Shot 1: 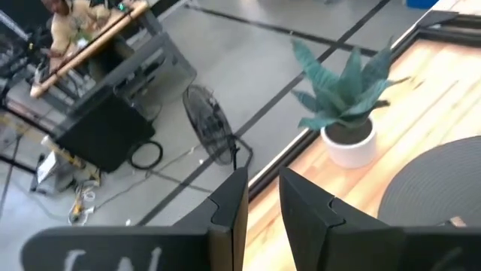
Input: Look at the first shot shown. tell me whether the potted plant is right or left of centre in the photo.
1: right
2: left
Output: 1
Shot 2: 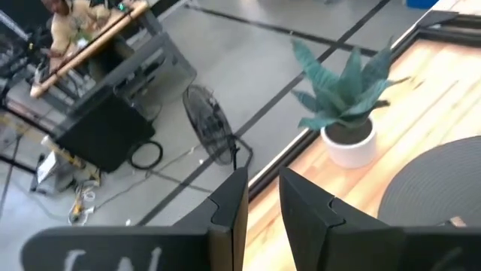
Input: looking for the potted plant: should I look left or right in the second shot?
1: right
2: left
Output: 1
